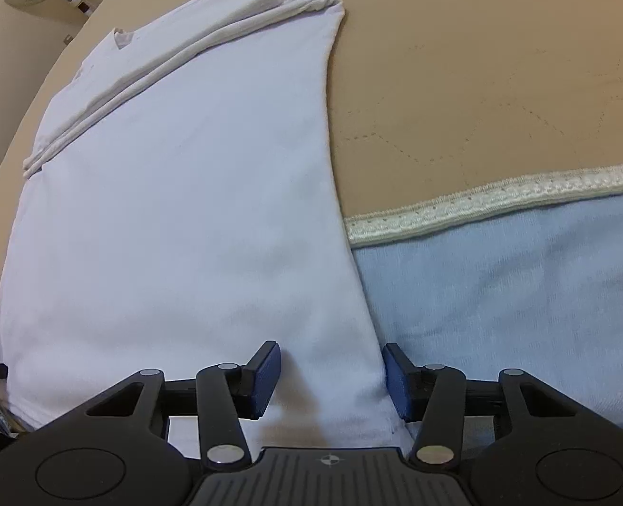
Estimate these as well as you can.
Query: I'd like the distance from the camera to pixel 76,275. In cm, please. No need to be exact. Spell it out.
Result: Twenty-six centimetres.
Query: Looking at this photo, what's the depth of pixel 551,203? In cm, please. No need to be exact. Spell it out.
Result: Thirteen centimetres.
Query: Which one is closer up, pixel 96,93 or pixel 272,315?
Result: Pixel 272,315.
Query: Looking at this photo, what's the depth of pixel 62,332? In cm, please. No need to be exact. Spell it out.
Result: Twenty-four centimetres.
